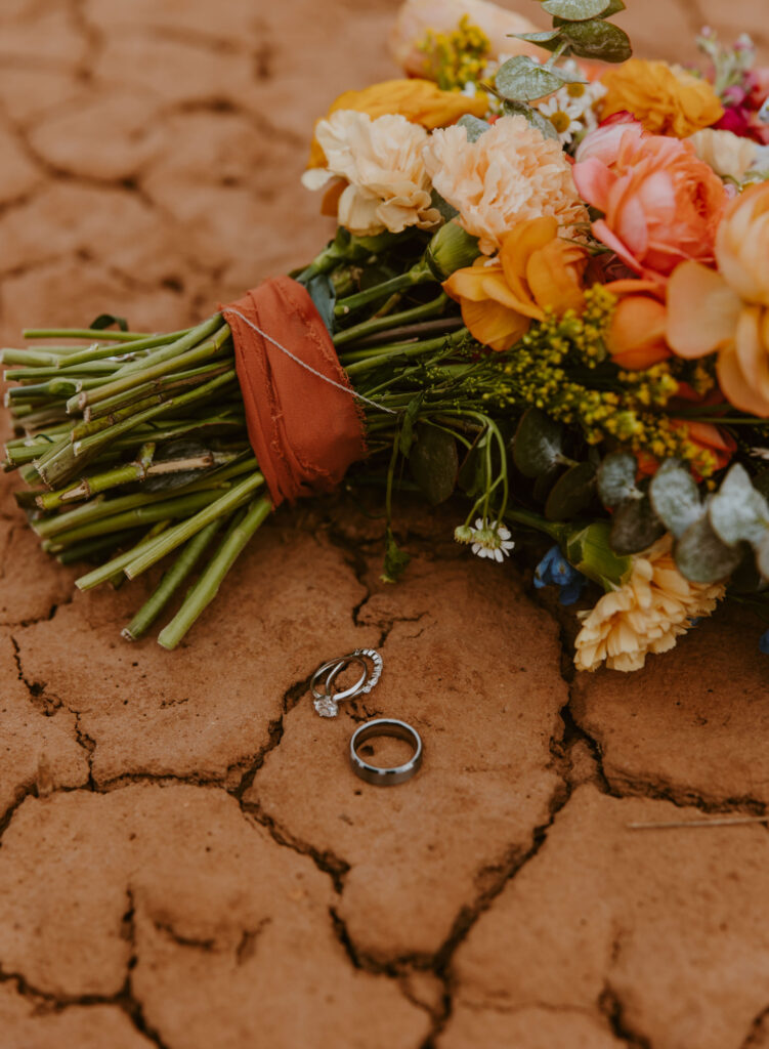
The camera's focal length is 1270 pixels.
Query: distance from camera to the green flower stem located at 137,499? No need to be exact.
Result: 46 cm
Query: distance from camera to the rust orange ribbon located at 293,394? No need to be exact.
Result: 45 cm
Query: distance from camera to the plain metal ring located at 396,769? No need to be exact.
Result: 41 cm
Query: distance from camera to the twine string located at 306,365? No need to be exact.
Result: 45 cm
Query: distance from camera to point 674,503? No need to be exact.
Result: 38 cm
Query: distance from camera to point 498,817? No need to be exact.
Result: 40 cm
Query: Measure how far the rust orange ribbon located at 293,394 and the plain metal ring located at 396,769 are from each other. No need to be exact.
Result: 14 cm
